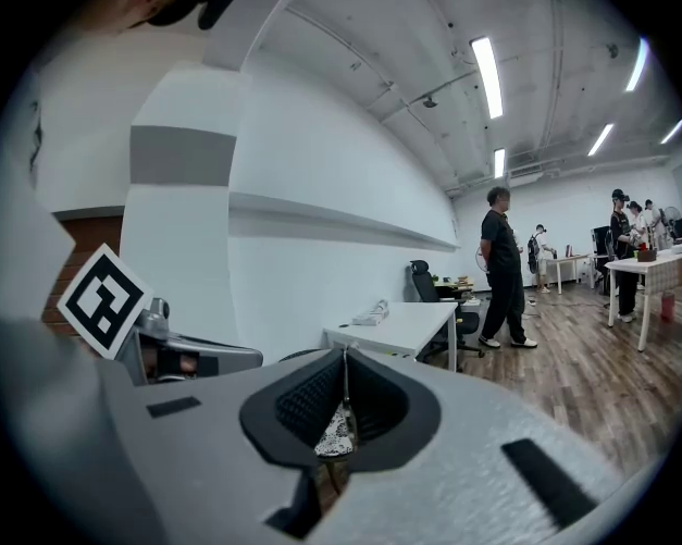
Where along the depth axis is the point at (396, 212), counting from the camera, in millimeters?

1567 millimeters

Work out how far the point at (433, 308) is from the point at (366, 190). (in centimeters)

106.2 centimeters

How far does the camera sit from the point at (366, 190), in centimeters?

126.7 centimeters

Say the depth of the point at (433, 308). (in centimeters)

107.8 centimeters

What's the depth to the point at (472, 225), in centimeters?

393.8 centimeters

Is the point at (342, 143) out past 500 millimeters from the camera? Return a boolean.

True

